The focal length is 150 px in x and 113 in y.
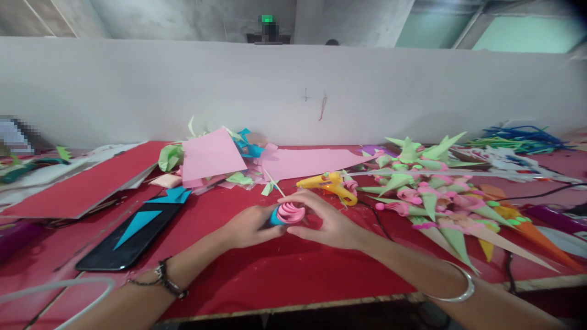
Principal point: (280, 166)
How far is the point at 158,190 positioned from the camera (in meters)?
0.363

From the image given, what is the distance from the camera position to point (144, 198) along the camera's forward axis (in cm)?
33.7

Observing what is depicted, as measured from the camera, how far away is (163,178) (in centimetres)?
37.4

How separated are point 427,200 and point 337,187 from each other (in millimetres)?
162

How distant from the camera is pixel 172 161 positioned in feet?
1.342

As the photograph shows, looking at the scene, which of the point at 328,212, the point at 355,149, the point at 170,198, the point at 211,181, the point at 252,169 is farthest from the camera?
the point at 355,149

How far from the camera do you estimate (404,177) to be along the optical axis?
308 millimetres

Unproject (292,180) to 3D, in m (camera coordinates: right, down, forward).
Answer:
(0.033, 0.052, 0.398)

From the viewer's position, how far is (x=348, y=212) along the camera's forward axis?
29.9 cm

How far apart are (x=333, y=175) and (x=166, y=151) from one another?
17.18 inches

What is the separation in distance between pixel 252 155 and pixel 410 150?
41.7cm

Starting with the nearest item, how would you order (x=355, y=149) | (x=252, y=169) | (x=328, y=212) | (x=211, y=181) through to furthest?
(x=328, y=212), (x=211, y=181), (x=252, y=169), (x=355, y=149)

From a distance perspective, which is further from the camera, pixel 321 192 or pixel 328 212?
pixel 321 192

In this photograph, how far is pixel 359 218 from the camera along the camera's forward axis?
0.938 ft

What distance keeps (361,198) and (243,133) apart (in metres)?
0.420

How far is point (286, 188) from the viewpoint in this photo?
36.5 centimetres

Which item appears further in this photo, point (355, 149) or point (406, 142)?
point (355, 149)

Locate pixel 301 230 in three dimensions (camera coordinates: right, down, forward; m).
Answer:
(0.026, 0.105, 0.180)

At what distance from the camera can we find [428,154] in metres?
0.342

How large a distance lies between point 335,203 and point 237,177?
256 millimetres

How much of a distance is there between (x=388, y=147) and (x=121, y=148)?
1.030 m

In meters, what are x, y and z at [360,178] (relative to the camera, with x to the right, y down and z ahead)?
(0.233, 0.044, 0.424)
